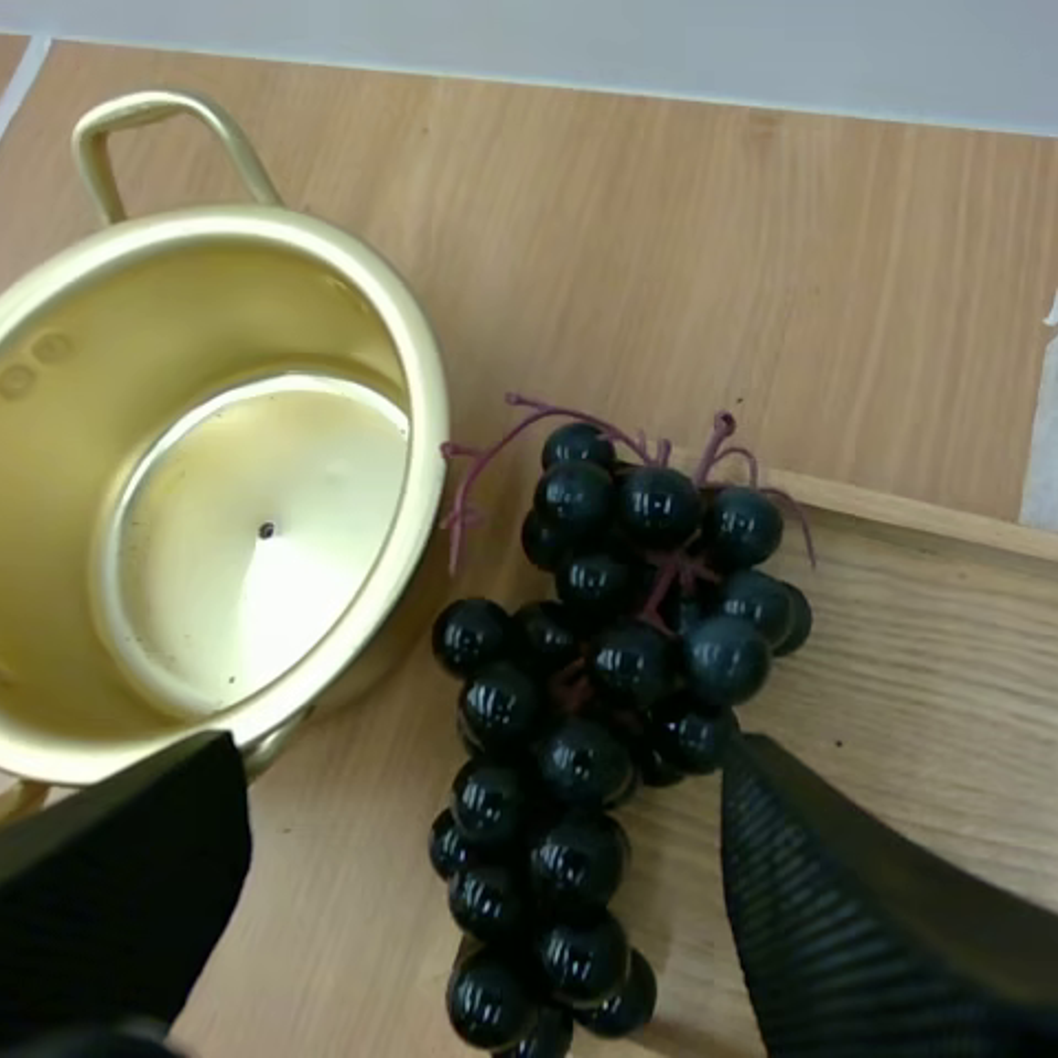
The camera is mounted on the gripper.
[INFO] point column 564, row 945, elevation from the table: 2.3 inches
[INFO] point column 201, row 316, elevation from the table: 1.5 inches
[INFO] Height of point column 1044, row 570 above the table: 0.6 inches
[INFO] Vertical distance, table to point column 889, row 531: 0.7 inches
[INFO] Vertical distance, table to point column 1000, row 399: 0.0 inches
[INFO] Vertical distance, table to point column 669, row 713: 1.9 inches
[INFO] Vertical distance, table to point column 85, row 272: 2.6 inches
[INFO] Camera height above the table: 10.0 inches
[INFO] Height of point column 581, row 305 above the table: 0.0 inches
